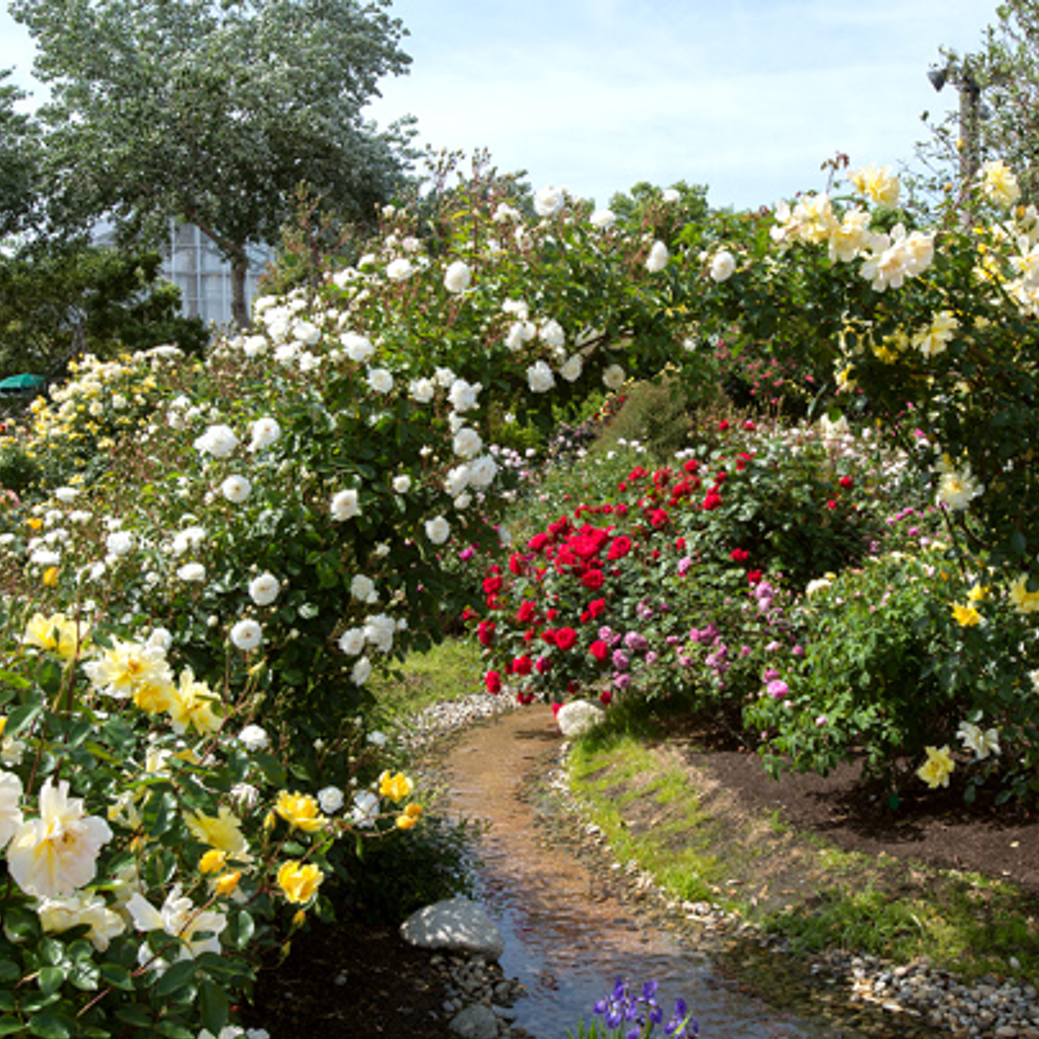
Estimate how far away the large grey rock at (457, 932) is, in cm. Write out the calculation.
Edges: (400, 925), (503, 942)
Physical span ~ 35.8 cm
Span in the image = sqrt((503 - 400)**2 + (942 - 925)**2) = 104 px
Focal length ~ 1170 px
Depth = focal length * physical span / span in the image = 1170 * 35.8 / 104 = 402.8 cm
